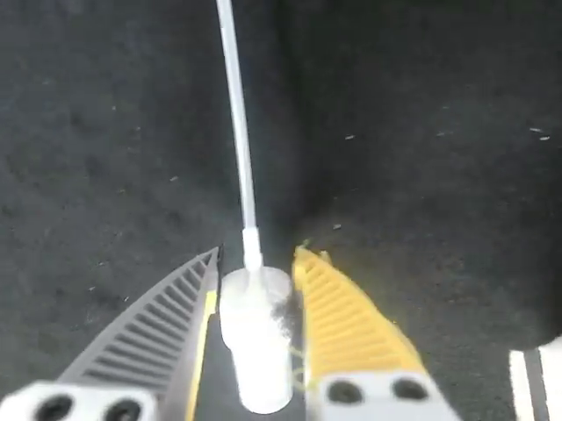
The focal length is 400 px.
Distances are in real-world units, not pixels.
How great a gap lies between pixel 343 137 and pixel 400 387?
0.079 meters

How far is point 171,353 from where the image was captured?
90mm

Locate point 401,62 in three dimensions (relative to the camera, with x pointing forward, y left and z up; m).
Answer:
(0.121, -0.040, 0.044)

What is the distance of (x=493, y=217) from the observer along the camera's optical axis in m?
0.134

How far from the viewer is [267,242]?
153 millimetres

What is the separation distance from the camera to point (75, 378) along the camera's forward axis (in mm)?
78

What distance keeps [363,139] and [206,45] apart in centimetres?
5.9

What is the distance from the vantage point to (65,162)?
0.155 m

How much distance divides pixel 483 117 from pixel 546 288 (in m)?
0.067

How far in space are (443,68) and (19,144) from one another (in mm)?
153

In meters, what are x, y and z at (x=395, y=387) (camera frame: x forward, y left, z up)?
(0.079, -0.025, -0.035)

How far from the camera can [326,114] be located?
13.1 cm

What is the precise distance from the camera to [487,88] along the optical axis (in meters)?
0.120

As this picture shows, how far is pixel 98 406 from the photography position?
2.78 inches

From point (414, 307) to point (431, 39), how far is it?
0.307 feet

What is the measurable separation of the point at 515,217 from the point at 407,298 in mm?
46

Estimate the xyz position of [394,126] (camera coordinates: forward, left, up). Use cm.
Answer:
(12.8, -4.0, 2.6)

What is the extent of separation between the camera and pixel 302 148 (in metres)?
0.136
